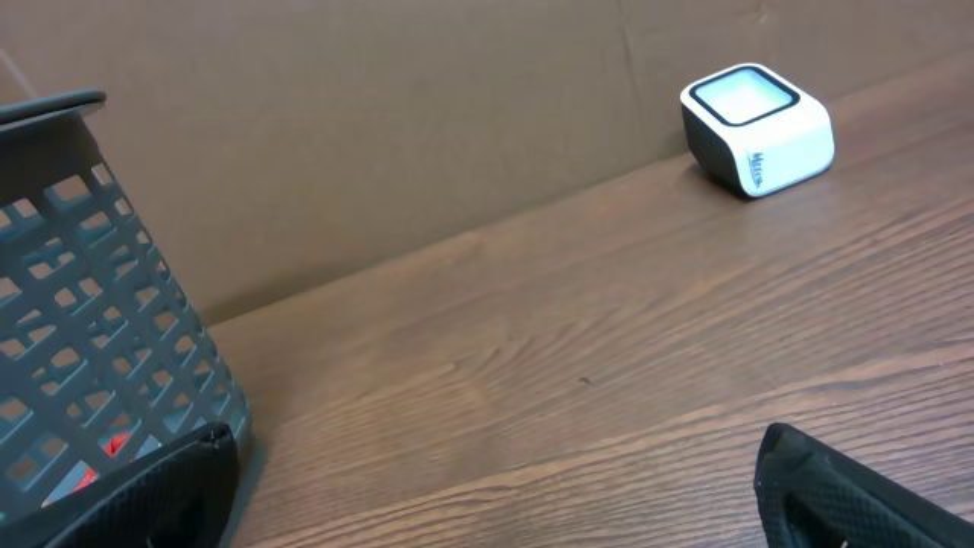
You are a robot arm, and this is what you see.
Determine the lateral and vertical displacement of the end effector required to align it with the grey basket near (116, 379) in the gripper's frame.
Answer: Left by 8.0 in / down by 3.8 in.
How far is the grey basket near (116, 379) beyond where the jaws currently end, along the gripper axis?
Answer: About 5.7 in.
